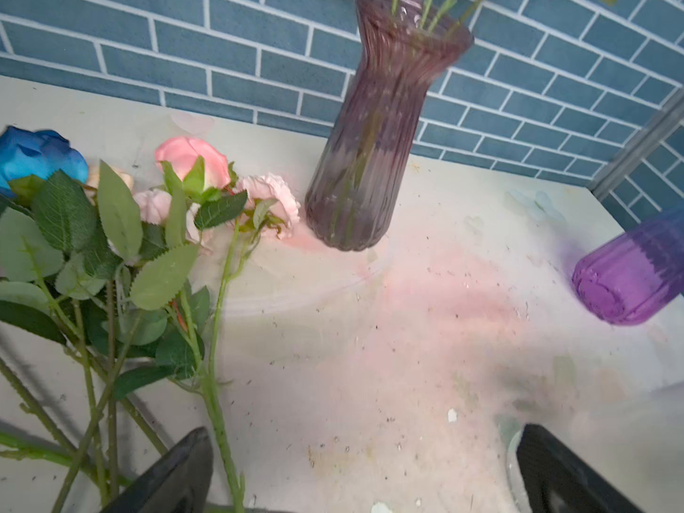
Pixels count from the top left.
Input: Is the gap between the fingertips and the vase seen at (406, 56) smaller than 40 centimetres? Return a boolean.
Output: True
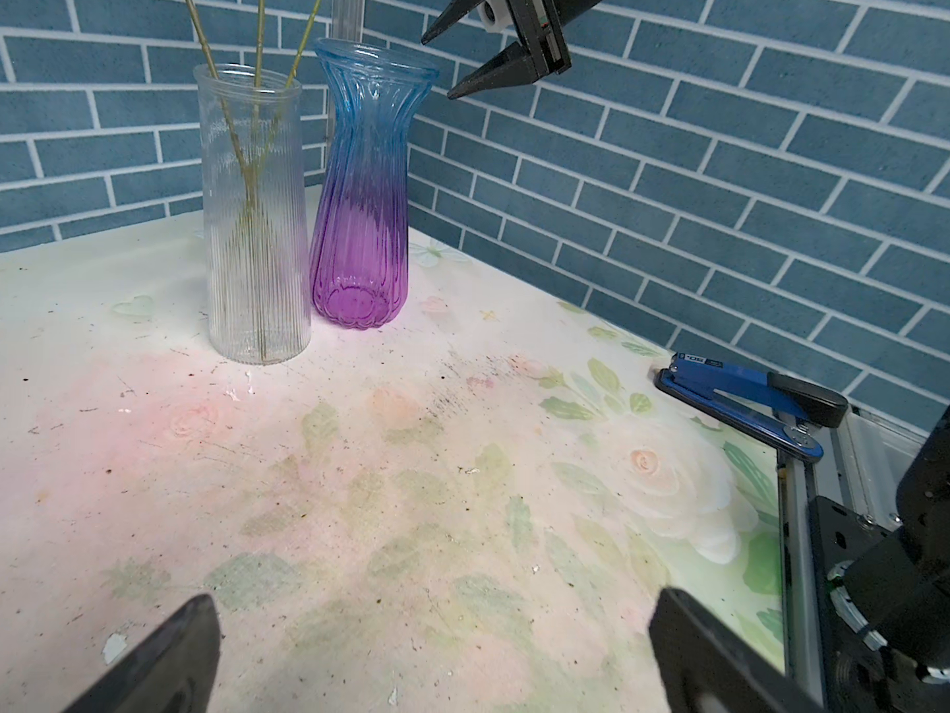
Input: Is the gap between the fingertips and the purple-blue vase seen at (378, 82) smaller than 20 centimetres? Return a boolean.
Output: False
